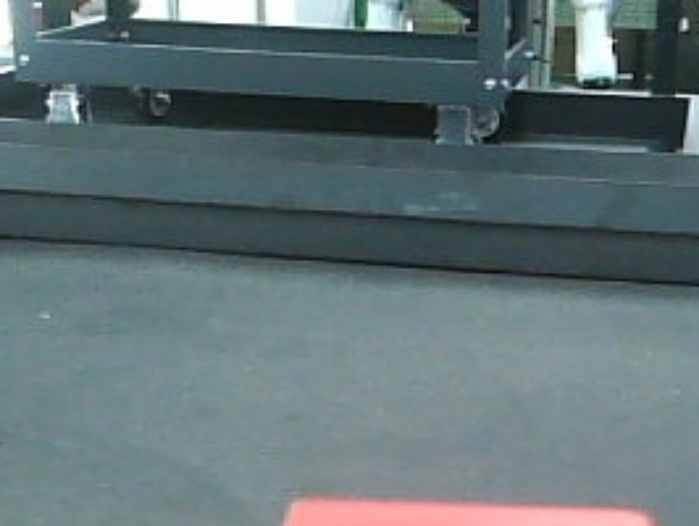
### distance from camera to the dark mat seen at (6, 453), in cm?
70.5 centimetres

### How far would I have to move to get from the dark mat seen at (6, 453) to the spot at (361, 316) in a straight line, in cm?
28.6 centimetres

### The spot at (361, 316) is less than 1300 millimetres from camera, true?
yep

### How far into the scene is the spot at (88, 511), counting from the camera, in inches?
25.2 inches

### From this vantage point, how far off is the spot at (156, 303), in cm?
93.9 centimetres

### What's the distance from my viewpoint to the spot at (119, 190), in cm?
105.4 centimetres

